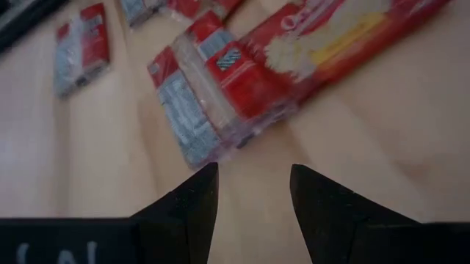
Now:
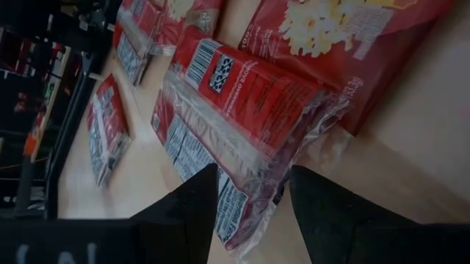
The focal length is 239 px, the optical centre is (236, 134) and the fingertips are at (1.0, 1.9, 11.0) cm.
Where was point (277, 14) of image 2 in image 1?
[266, 38]
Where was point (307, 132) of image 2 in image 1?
[269, 116]
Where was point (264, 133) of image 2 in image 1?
[246, 109]
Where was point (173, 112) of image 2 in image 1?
[177, 68]
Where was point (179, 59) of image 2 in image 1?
[195, 32]
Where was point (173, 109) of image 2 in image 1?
[178, 66]
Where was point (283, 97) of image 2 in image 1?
[263, 92]
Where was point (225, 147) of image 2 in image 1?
[215, 107]
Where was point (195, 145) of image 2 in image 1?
[189, 98]
